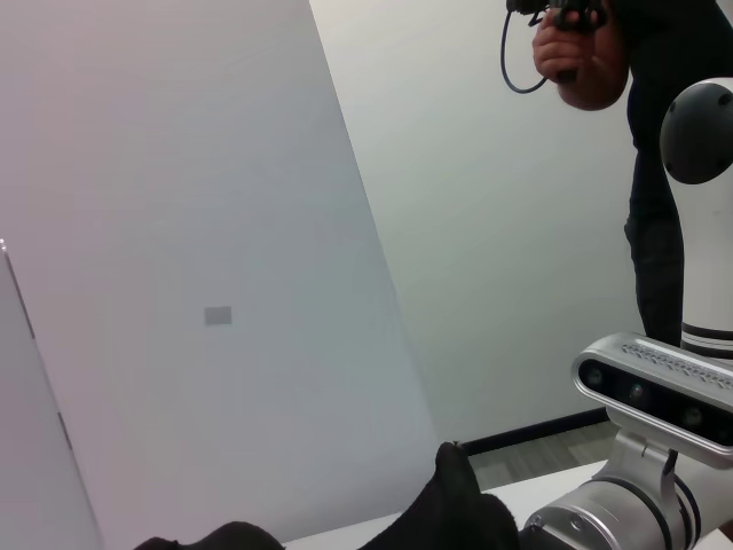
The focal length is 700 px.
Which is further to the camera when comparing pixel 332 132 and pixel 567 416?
pixel 567 416

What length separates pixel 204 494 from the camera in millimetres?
818

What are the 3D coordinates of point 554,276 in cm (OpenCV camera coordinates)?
(63.3, -0.5, 226.3)

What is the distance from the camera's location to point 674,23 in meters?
1.034

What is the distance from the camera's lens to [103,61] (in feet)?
2.541

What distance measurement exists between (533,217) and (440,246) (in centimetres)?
31.0

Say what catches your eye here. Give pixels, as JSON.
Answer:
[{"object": "person", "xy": [596, 69]}]

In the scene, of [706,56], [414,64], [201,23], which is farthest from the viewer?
[414,64]

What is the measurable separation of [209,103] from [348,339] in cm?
31.0

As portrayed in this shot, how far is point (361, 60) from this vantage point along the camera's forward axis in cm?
215.5

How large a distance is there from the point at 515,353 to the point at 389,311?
1.569 m

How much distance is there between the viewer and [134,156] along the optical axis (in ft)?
2.574

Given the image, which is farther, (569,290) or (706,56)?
(569,290)

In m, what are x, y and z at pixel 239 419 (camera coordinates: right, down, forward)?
(-0.138, 0.165, 0.813)

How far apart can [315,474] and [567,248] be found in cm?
163.8

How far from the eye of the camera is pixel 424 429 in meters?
0.819

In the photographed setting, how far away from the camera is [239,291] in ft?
2.627

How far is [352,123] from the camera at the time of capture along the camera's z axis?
2180 mm
